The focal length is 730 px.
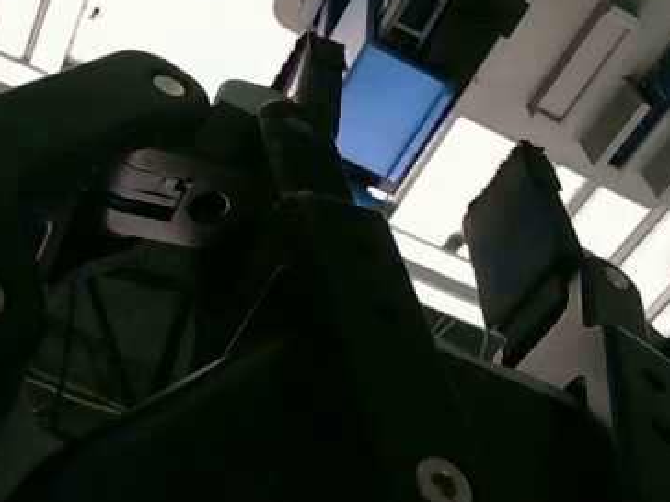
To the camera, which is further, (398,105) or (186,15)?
(186,15)

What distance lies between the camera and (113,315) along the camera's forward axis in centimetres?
143.9

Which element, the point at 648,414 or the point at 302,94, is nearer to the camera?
the point at 648,414

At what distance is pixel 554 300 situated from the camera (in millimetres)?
119

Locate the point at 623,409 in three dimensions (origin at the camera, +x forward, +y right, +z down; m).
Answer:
(0.086, 0.034, 0.018)

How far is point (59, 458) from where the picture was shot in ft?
0.209

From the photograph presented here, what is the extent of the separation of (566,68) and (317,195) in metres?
0.234

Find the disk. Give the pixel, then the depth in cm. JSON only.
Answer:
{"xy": [391, 114], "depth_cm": 15.4}

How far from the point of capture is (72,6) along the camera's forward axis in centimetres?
30.6

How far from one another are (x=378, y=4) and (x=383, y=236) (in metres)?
0.087

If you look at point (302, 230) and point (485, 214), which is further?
point (485, 214)

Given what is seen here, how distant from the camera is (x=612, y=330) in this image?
100 mm

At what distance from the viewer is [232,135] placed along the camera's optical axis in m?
0.108

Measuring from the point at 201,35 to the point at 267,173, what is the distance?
23.0 cm

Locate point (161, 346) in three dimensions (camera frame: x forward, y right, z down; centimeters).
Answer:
(143.4, -33.0, 18.0)

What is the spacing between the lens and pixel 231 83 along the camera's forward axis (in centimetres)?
12.2

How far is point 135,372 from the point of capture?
4.611ft

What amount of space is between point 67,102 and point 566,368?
7.6 cm
